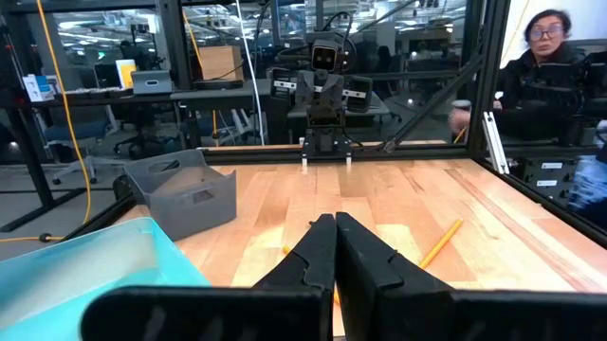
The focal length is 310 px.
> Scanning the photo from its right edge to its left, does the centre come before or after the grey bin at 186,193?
Before
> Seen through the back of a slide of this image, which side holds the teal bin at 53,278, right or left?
Right
